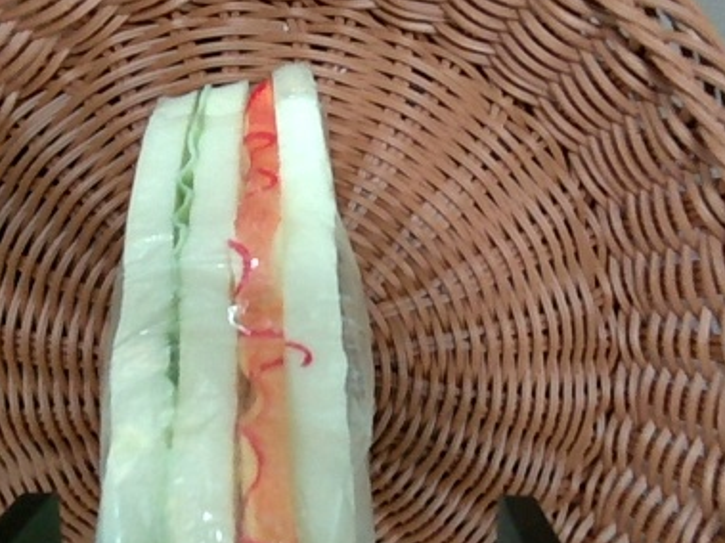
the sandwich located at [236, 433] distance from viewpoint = 14.1 cm.
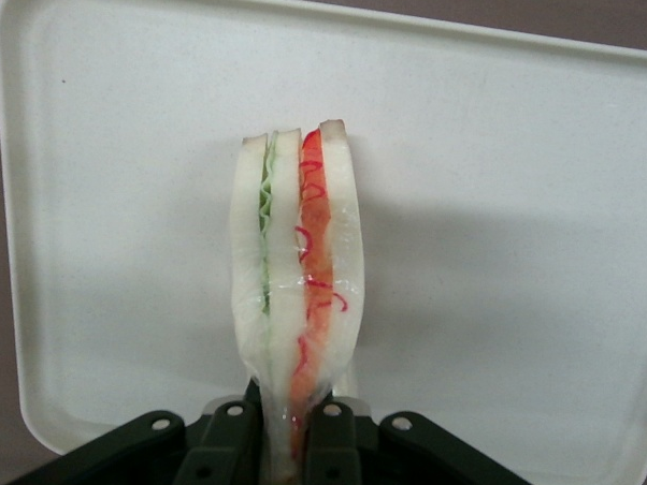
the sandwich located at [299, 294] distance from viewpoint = 14.2 cm.
